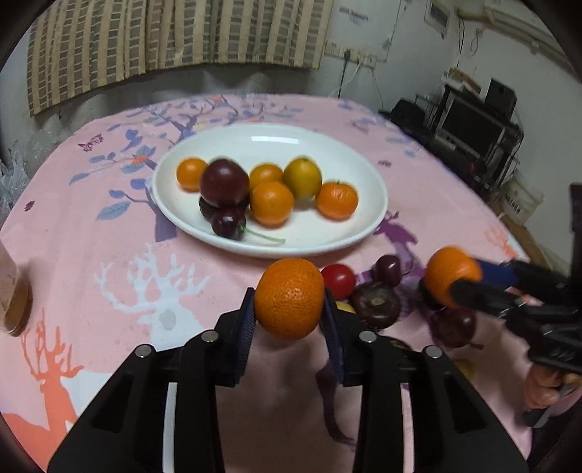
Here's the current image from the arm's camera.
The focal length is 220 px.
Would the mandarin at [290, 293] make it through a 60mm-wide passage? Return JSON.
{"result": true}
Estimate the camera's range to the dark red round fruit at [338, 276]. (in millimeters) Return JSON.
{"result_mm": 154}
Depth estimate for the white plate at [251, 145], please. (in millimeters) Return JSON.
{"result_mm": 301}
